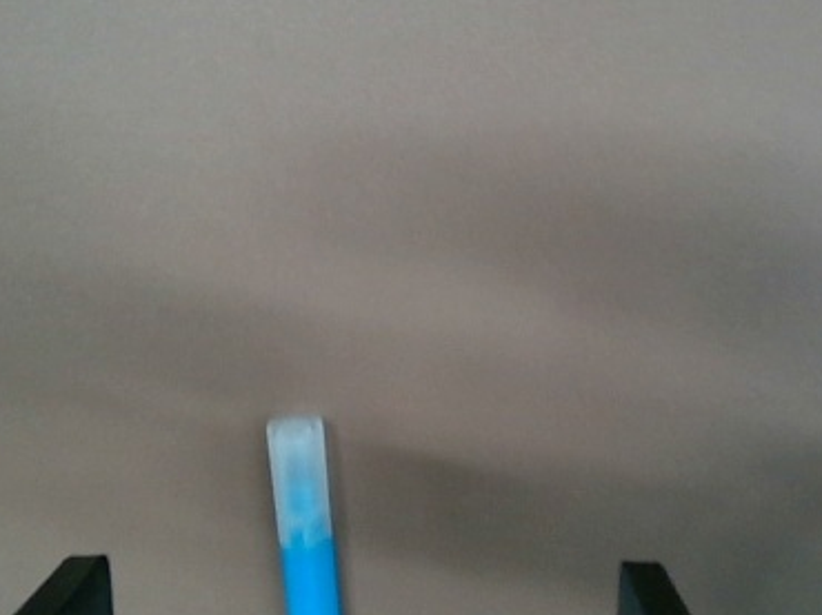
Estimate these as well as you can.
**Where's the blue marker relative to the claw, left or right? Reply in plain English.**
Should be left.

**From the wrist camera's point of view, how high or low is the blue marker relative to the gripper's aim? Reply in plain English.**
0.4 cm up in the tool frame.

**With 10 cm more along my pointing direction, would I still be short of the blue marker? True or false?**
false

